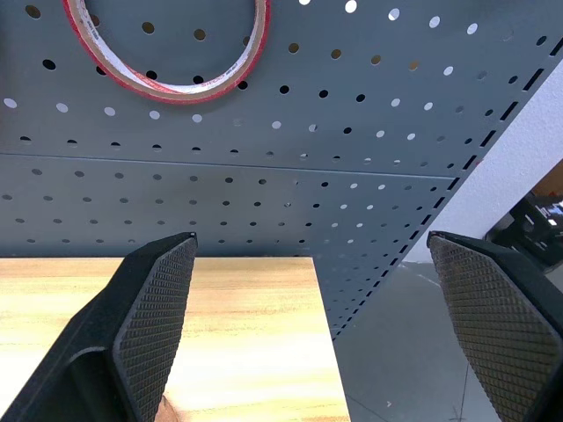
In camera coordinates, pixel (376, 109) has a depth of 209 millimetres.
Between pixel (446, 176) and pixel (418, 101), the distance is 91 millimetres.
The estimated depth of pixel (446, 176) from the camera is 274 millimetres.
